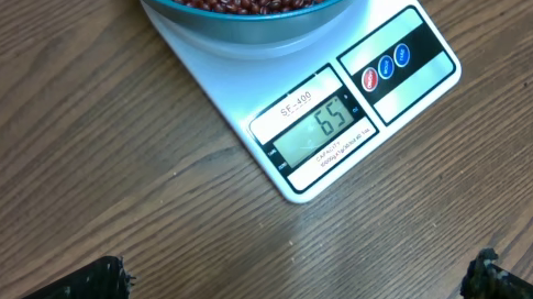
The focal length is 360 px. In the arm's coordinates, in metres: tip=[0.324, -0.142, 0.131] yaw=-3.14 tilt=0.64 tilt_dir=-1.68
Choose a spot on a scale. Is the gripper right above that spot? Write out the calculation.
Scale: at (315, 95)
Where the gripper would land: (281, 241)
Gap right in the image ≈ 0.018 m
Gap up in the image ≈ 0.092 m
Image right, in the arm's axes = (cos(yaw), sin(yaw)) = (cos(-3.14), sin(-3.14)) = (-1.000, -0.002)
Image up, in the arm's axes = (-sin(yaw), cos(yaw)) = (0.002, -1.000)
Move = gap right × image right + gap up × image up = 0.018 × (-1.000, -0.002) + 0.092 × (0.002, -1.000) = (-0.018, -0.092) m
New position = tip + move = (0.324, -0.142) + (-0.018, -0.092) = (0.306, -0.234) m
Distance to move = √((-0.018)² + (-0.092)²) = 0.094 m
Lined up (within 0.02 m)? 0.094 ≥ 0.02, so no
